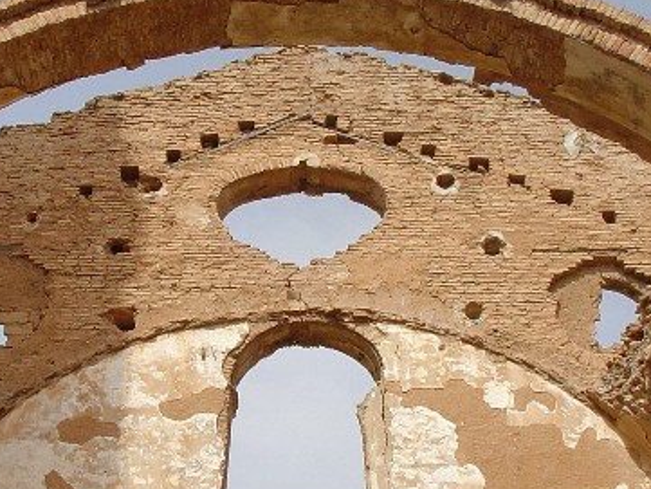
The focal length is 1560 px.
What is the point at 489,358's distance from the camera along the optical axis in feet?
35.7

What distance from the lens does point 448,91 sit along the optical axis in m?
12.9

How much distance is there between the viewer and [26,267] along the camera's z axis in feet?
37.6

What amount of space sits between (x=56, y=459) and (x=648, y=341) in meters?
3.94

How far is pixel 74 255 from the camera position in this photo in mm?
11459

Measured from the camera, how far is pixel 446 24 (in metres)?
8.35

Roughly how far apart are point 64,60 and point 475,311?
409 centimetres

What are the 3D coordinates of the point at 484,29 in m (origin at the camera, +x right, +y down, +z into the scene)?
(0.84, -1.14, 8.30)

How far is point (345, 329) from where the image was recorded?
11.1m

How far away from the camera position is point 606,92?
26.7 feet

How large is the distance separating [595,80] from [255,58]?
5.27 meters

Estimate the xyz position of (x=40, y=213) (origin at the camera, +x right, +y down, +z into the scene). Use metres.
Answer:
(-2.17, -0.23, 11.77)

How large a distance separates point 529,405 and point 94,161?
392cm

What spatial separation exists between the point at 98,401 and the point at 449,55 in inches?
146

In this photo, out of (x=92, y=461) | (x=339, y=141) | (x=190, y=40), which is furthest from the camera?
(x=339, y=141)

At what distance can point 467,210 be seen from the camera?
1187cm

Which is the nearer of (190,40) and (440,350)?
(190,40)

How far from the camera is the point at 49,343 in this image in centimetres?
1091

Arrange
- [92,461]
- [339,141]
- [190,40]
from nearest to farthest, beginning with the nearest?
[190,40] < [92,461] < [339,141]

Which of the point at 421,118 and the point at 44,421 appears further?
the point at 421,118

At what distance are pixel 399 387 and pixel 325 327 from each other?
76 centimetres

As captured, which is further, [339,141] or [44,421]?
[339,141]

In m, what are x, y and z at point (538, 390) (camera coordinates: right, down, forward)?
(1.45, 1.00, 10.73)
